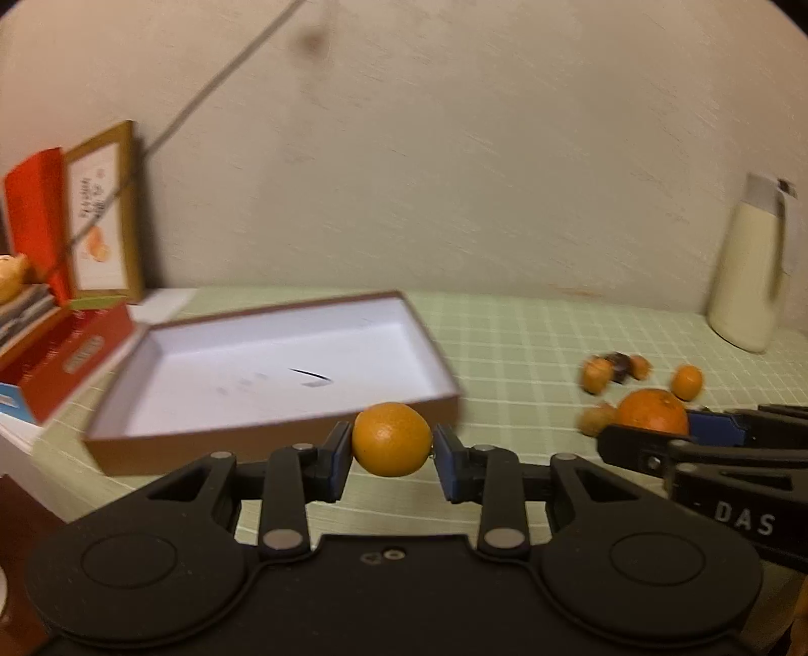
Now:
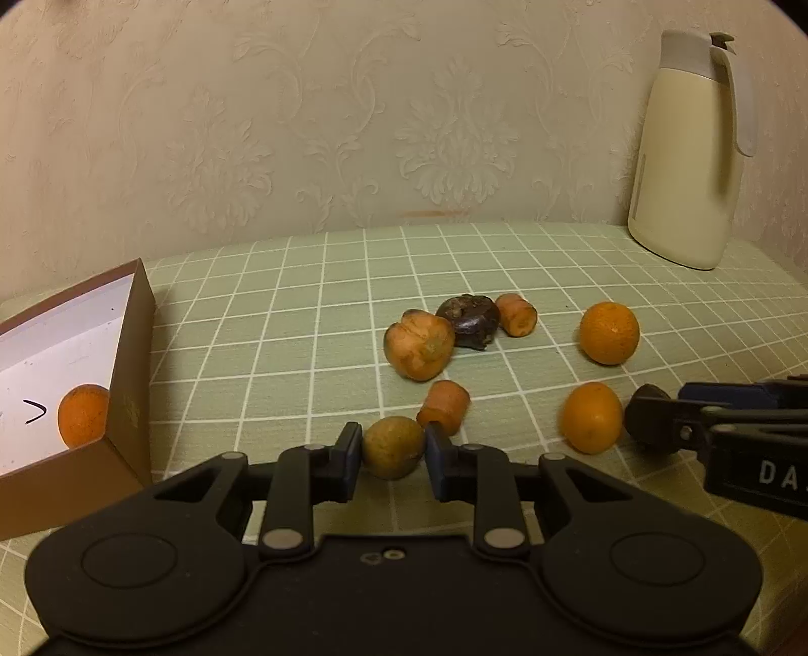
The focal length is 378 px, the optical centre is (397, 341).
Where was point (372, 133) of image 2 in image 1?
[551, 230]
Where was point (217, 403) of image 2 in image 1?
[481, 392]
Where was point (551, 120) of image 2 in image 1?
[665, 235]
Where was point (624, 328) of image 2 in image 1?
[696, 379]
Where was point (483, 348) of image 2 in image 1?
[622, 383]
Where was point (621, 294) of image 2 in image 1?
[697, 363]
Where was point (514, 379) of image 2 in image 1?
hidden
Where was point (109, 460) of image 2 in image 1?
[455, 407]
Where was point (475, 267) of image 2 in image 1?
[613, 336]
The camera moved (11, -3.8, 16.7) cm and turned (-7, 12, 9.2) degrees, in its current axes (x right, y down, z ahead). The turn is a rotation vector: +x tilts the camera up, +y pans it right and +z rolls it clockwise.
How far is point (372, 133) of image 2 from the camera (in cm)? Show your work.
Match in image 1: (551, 230)
Lens distortion: too large to triangulate
Depth ≈ 33.9 cm
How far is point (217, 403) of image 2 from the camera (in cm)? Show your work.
Match in image 1: (481, 392)
Lens distortion: too large to triangulate
Depth ≈ 19.2 cm
